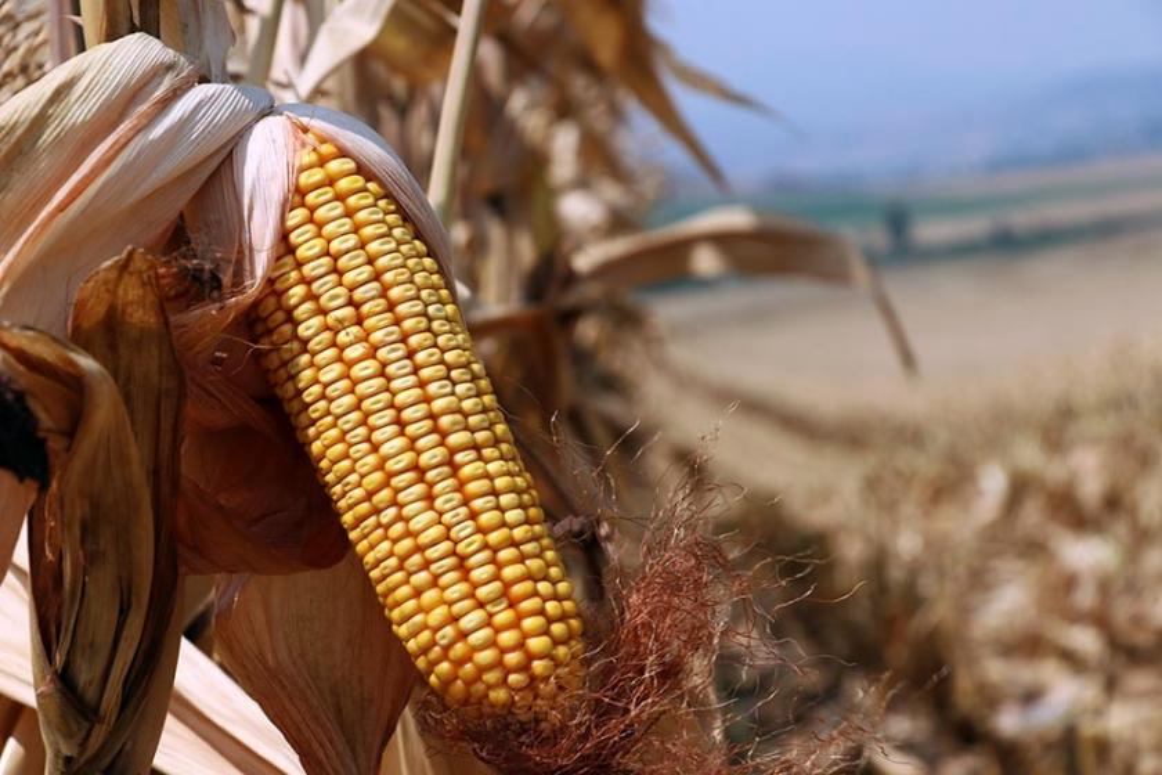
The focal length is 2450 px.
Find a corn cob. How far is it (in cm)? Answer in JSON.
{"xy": [415, 443], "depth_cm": 74.1}
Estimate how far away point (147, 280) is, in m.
0.727
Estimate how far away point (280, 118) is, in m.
0.771
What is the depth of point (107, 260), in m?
0.735
